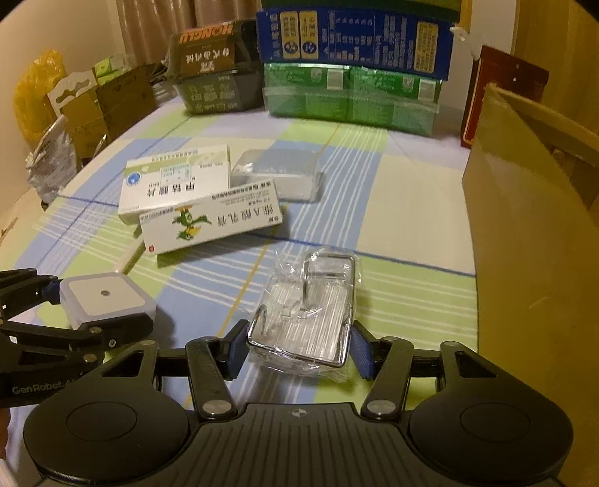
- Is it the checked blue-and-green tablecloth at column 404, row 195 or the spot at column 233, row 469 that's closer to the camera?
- The spot at column 233, row 469, I think.
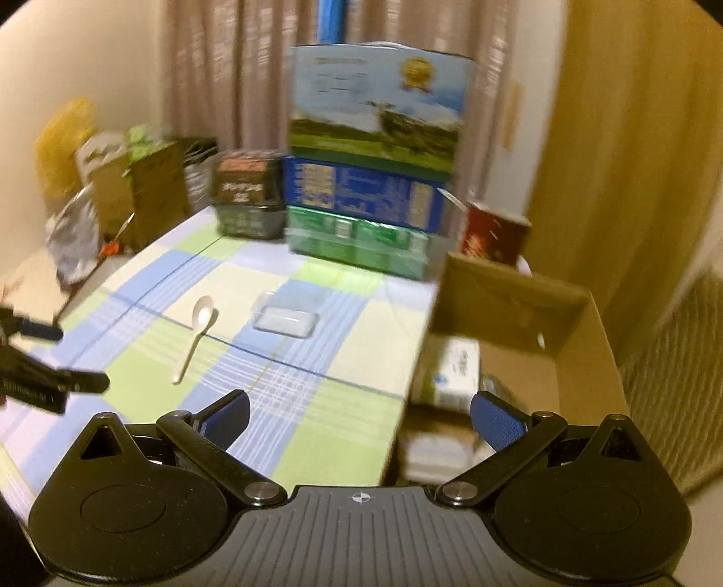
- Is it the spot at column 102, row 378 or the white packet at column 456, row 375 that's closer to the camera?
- The spot at column 102, row 378, I think.
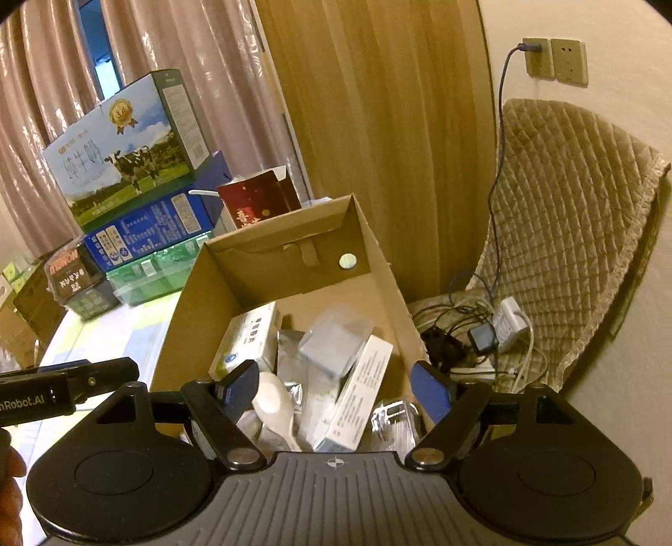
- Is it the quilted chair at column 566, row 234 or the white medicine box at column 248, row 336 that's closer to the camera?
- The white medicine box, I think.
